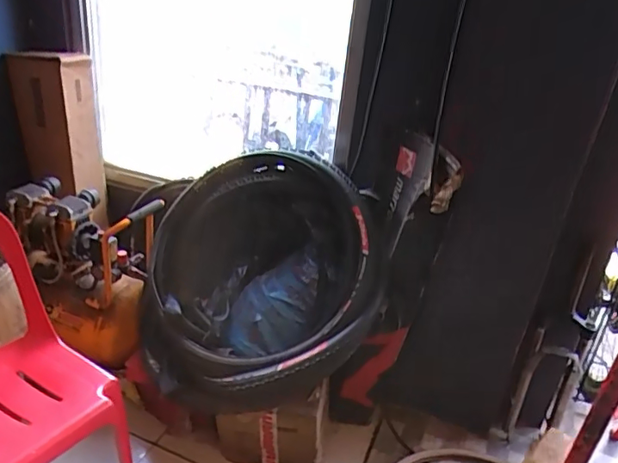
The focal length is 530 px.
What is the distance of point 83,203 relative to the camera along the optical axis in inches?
64.80

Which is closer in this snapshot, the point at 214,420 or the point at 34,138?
the point at 214,420

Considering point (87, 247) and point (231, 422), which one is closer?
point (231, 422)

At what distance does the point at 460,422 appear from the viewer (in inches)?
67.56

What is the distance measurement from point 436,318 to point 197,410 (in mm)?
714

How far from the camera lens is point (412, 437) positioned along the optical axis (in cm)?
163.7

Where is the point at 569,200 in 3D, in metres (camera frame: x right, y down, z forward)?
(0.631, -0.076, 1.290)

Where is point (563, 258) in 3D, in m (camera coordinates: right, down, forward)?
(0.675, 0.072, 1.413)

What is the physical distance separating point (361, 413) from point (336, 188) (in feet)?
2.35

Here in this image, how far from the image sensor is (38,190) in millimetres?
1642

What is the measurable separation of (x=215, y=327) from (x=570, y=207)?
97.1cm

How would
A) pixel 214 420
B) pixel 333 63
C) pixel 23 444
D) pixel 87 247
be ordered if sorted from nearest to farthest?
pixel 23 444, pixel 214 420, pixel 87 247, pixel 333 63

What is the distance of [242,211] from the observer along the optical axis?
1.59 meters

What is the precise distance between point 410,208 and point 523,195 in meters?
0.27

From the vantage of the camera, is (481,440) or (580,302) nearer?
(580,302)

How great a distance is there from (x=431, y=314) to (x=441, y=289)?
96 millimetres

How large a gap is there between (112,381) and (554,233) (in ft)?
3.75

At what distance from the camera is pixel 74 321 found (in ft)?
5.29

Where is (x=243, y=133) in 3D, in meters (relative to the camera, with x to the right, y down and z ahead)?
(-0.239, -0.355, 1.932)

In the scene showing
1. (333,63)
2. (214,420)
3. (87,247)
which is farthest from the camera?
(333,63)

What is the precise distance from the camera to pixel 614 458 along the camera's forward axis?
64.74 inches

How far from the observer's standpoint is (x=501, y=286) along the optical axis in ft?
4.80

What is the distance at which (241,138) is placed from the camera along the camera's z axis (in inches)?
76.80
